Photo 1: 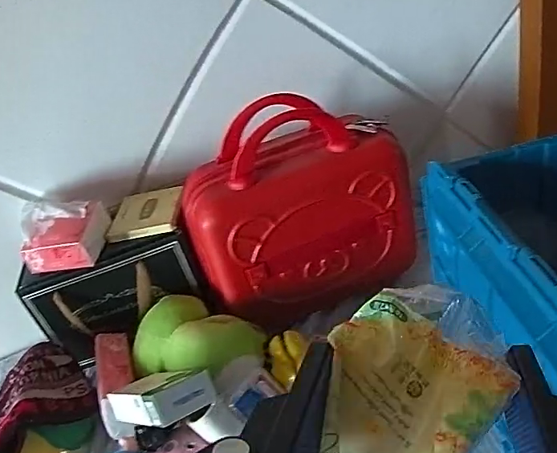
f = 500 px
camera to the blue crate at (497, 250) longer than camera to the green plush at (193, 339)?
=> no
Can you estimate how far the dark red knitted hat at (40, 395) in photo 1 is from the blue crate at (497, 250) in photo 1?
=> 57 centimetres
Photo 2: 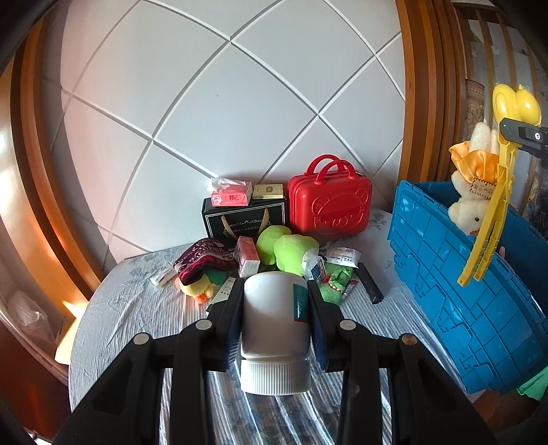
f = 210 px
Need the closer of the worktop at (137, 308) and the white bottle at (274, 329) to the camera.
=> the white bottle
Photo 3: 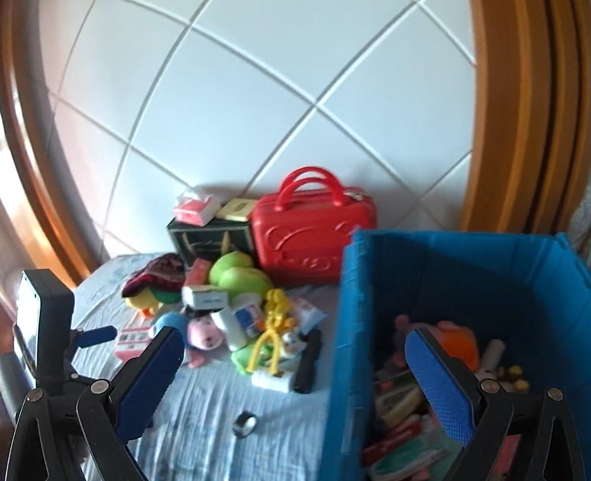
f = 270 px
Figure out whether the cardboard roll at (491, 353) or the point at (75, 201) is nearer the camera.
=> the cardboard roll at (491, 353)
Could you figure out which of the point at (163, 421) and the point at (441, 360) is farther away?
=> the point at (163, 421)
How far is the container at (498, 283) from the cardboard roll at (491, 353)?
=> 17 centimetres
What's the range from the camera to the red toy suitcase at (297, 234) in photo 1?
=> 63 centimetres
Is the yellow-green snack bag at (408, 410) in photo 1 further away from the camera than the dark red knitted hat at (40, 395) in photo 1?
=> no
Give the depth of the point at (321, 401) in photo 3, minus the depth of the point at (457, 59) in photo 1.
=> -34 centimetres
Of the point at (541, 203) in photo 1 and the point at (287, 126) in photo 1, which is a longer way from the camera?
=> the point at (287, 126) in photo 1
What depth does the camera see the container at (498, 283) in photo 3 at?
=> 39 centimetres
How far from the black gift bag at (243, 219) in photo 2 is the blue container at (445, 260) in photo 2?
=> 59 centimetres
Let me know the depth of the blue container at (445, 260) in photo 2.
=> 33 centimetres
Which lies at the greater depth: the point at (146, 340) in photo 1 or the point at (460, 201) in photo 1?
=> the point at (146, 340) in photo 1
